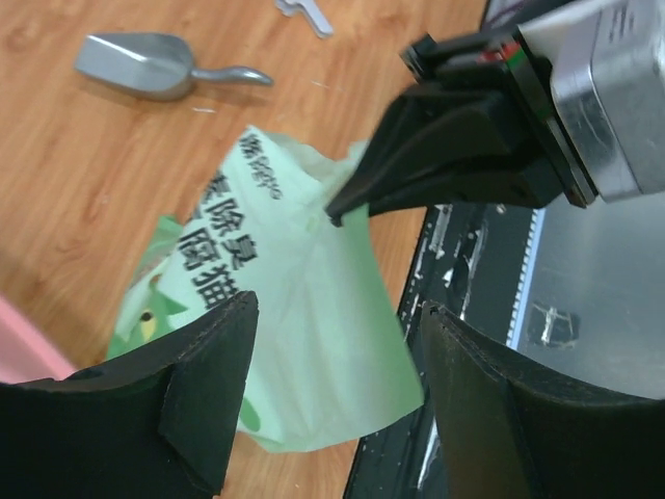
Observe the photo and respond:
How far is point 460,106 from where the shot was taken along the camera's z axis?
6.68 inches

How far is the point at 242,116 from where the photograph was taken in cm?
49.5

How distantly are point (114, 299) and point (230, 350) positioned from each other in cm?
37.7

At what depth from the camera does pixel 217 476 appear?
108 millimetres

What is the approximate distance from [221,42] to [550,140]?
49.3 centimetres

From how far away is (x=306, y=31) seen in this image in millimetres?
534

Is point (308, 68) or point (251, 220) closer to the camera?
point (251, 220)

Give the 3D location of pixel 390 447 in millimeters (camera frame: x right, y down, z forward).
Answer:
(51, 195, 405)

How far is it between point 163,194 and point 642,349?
564 millimetres

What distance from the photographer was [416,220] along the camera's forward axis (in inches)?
18.58

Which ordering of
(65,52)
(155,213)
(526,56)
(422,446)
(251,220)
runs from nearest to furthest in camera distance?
1. (526,56)
2. (251,220)
3. (422,446)
4. (155,213)
5. (65,52)

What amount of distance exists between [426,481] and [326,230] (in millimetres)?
296

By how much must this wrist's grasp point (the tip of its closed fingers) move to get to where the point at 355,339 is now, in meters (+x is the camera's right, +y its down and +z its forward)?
(0.011, 0.033, 0.094)

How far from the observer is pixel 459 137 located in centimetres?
16.4

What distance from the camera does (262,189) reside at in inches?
11.29

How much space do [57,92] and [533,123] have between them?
1.829 feet

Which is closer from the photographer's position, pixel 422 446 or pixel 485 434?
pixel 485 434

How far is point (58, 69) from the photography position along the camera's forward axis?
498 millimetres

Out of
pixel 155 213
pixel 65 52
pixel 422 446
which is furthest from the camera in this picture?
pixel 65 52

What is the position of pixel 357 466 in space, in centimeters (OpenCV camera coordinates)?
(1.9, 21.1, 40.0)

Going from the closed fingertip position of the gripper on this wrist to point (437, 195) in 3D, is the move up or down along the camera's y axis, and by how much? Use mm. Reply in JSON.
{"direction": "up", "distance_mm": 47}

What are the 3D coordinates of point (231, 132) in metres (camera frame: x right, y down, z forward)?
(-0.130, -0.145, 0.488)

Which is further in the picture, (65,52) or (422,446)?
(65,52)

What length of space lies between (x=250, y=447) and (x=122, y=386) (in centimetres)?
38.3

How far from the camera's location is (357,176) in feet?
0.754

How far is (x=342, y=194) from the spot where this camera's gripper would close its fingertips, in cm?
9.9

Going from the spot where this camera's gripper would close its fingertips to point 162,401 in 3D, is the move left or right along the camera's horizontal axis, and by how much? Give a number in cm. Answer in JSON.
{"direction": "left", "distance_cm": 3.1}
